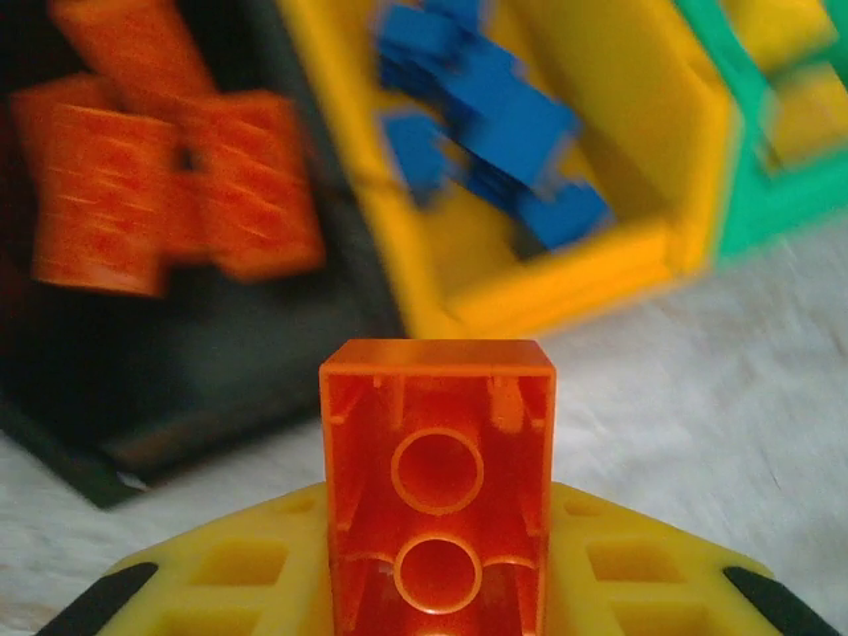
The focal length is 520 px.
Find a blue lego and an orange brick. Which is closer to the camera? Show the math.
Blue lego: at (414, 133), depth ≈ 20.4 cm
Orange brick: at (263, 231), depth ≈ 18.4 cm
Comparison: 18.4 < 20.4
Closer: orange brick
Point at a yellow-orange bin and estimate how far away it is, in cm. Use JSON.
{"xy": [626, 62], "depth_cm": 19.0}
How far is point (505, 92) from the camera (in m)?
0.211
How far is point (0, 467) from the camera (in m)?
0.205
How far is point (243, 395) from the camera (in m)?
0.172
